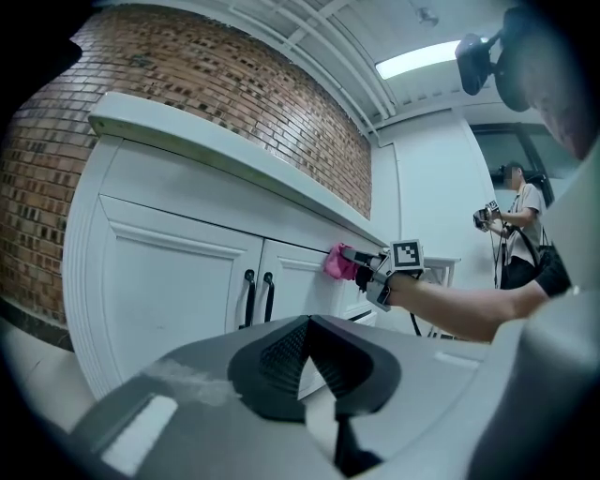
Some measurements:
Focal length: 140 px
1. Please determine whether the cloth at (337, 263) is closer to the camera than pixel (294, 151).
yes
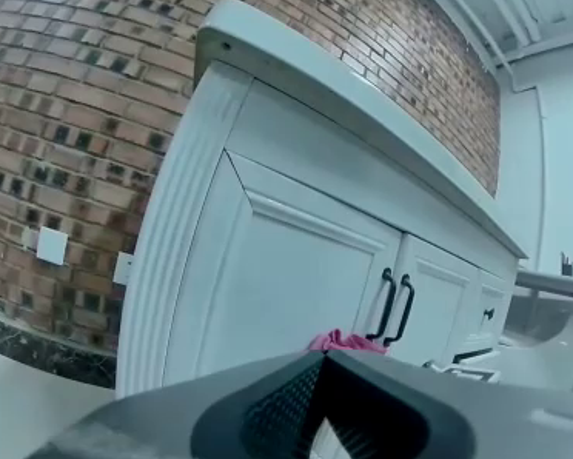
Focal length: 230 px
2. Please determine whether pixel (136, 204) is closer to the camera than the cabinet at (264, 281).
no
